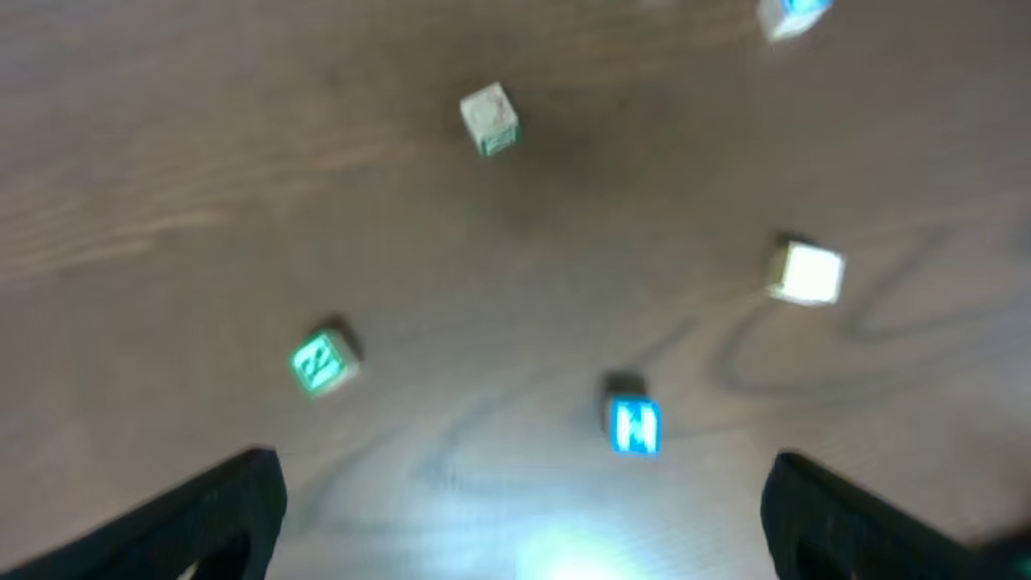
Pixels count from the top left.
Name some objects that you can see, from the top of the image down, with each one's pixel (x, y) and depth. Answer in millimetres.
white cube: [488, 115]; 349 mm
white cube: [806, 274]; 335 mm
green letter cube: [326, 361]; 333 mm
blue letter cube: [635, 421]; 327 mm

